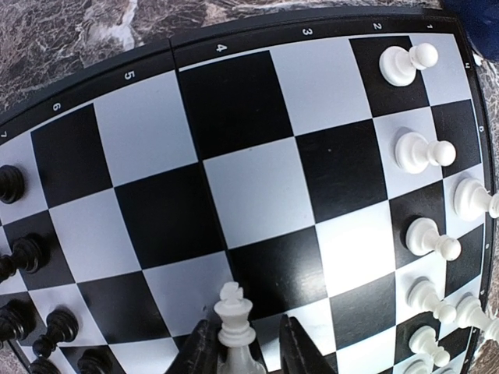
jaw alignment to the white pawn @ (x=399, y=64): Right by 5 cm, then up by 10 cm
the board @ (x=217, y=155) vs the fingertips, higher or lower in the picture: Higher
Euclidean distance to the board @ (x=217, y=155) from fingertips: 7 cm
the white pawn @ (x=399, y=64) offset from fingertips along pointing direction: 3 cm
